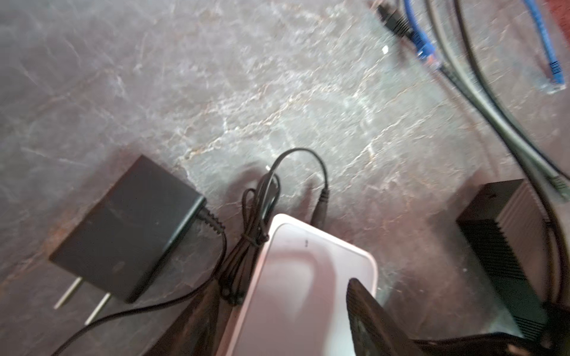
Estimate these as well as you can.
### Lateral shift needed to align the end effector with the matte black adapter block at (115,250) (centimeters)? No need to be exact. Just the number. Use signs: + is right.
-7

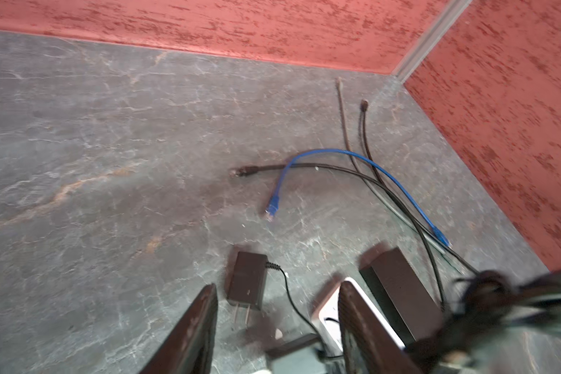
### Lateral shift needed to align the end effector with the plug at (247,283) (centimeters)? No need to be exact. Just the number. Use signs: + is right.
-3

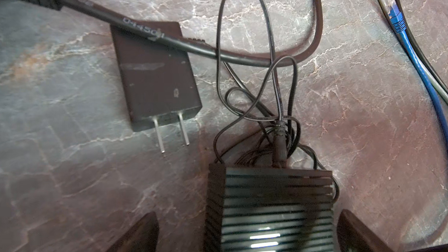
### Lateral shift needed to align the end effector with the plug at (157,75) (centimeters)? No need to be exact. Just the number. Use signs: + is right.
-4

